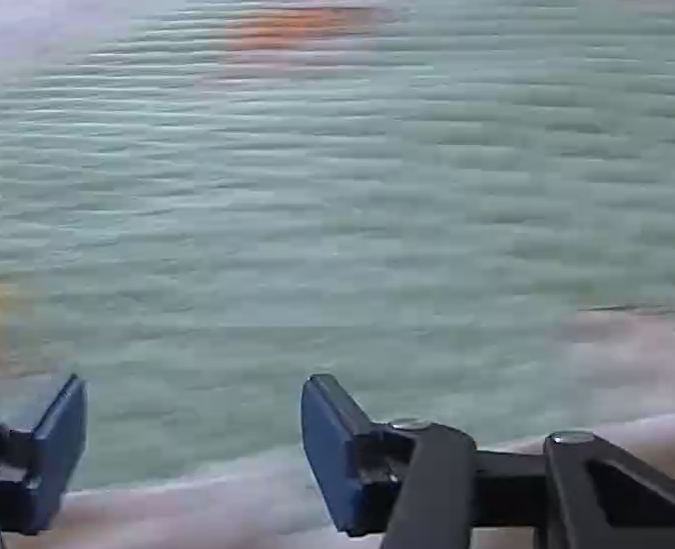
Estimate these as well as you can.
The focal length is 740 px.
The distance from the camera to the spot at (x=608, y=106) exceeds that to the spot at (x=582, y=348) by 8.9cm.
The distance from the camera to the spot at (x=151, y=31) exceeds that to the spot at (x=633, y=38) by 22.7cm.
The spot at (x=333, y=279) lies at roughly 28.1cm from the camera.
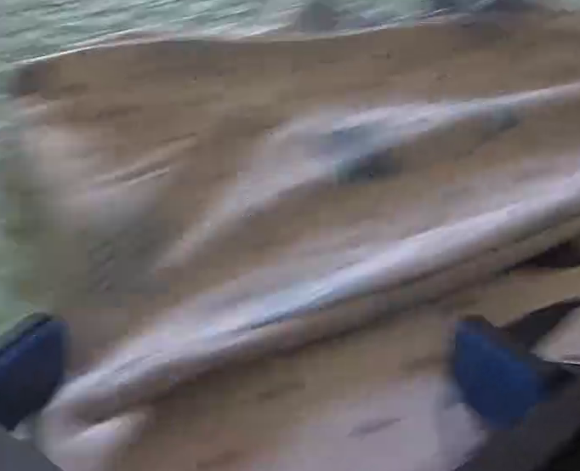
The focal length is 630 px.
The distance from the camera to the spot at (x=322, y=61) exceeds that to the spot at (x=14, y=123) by 3.7cm.
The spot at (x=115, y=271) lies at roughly 16.5cm from the camera.
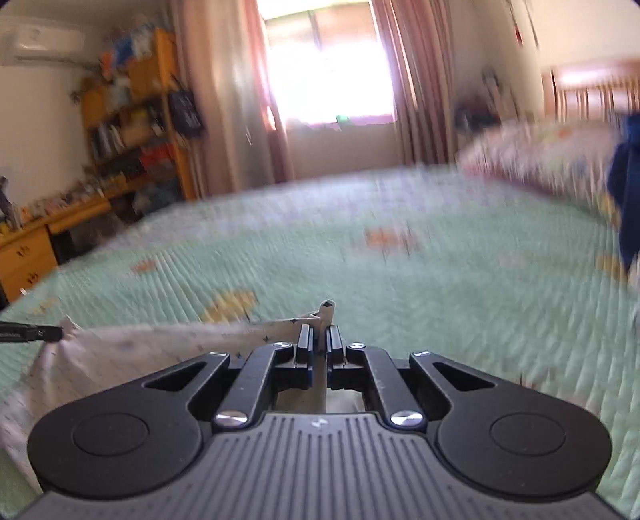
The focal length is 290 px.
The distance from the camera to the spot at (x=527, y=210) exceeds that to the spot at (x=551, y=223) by 9.2cm.
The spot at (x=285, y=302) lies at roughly 39.3cm from the camera.
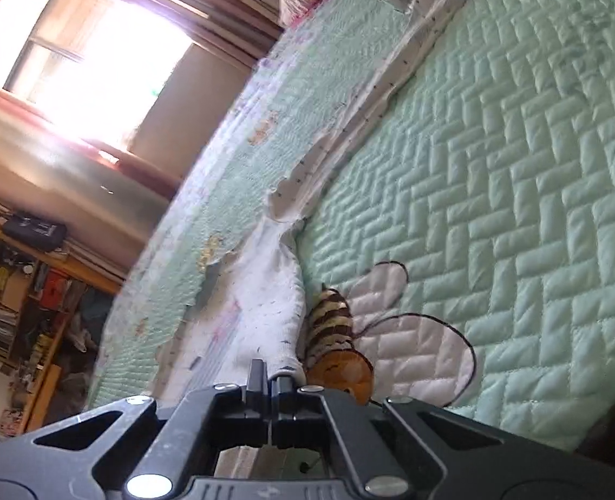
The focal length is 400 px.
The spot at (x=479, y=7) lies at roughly 30.5cm from the camera.
